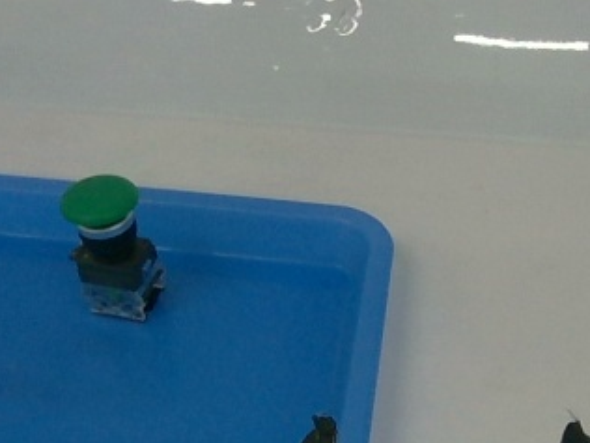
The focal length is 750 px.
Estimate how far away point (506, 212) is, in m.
0.513
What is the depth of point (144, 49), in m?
0.584
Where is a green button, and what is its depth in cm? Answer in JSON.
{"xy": [98, 202], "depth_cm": 37.4}
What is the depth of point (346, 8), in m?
0.564
